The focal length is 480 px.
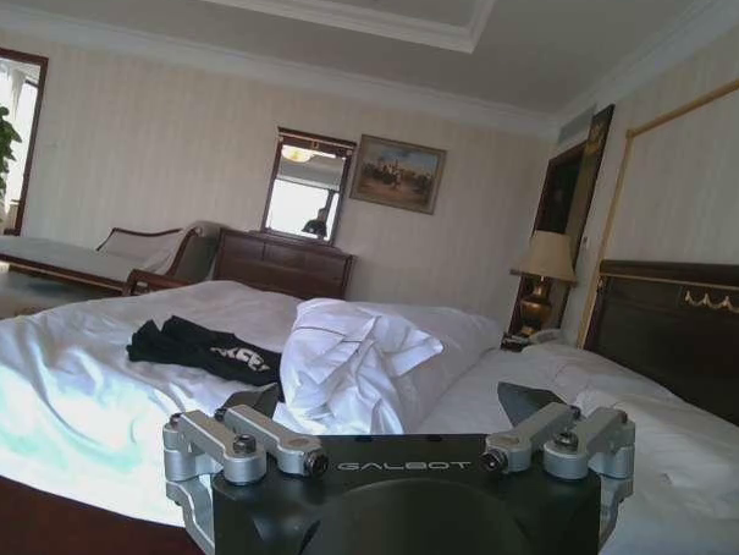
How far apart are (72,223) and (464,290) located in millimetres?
3639

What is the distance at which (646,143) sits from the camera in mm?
2612

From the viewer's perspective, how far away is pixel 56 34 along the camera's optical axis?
4272mm

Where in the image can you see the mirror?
(307, 190)

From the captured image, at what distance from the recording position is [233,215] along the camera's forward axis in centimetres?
435.9

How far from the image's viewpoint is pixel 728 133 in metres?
1.95

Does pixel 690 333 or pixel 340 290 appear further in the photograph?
pixel 340 290

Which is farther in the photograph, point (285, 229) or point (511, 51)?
point (285, 229)

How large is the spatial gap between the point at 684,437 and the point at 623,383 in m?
0.62

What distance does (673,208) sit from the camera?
222.3 cm

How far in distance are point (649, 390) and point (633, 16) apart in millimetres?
2009

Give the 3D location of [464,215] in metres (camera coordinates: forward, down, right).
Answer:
(4.327, -0.552, 0.848)

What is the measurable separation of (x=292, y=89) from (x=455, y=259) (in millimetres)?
2096

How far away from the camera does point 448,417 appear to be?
3.888 ft

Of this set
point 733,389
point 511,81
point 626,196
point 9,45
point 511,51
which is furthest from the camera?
point 9,45

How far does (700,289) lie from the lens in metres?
1.84

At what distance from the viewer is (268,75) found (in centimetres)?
427.8

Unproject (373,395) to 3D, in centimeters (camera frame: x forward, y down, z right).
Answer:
(94.4, 23.1, 0.7)
